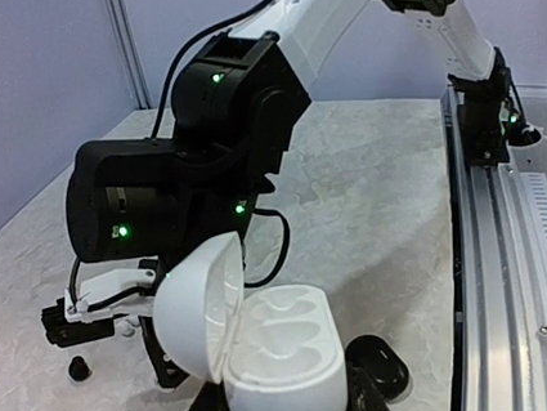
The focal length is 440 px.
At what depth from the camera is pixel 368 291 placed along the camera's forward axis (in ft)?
1.449

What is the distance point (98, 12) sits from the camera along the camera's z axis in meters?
0.886

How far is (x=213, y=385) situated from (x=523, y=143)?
66.3cm

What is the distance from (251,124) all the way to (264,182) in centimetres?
5.4

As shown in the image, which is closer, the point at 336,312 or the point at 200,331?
the point at 200,331

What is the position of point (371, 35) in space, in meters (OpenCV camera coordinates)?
(0.195, -0.336, 0.812)

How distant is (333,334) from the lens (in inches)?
3.39

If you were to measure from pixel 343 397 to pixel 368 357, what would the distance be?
296mm

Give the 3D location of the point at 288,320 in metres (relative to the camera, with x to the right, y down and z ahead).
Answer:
(0.003, 0.024, 0.091)

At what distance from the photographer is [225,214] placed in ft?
0.922

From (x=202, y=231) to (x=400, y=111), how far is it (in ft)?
1.955

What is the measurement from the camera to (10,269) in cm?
56.3

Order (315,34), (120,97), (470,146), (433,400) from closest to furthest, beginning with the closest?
1. (315,34)
2. (433,400)
3. (470,146)
4. (120,97)

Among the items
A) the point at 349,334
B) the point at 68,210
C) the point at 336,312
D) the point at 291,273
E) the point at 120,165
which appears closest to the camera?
the point at 120,165

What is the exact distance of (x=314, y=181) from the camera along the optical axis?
2.068 feet

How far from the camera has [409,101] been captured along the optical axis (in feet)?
2.618

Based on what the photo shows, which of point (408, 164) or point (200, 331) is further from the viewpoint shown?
point (408, 164)

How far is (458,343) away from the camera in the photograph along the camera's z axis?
368mm

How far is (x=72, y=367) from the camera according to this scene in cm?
39.9

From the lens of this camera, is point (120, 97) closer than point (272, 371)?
No

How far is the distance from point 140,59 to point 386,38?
59.6cm

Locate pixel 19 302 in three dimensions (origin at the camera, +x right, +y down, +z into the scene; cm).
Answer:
(-33.2, 13.3, 50.4)
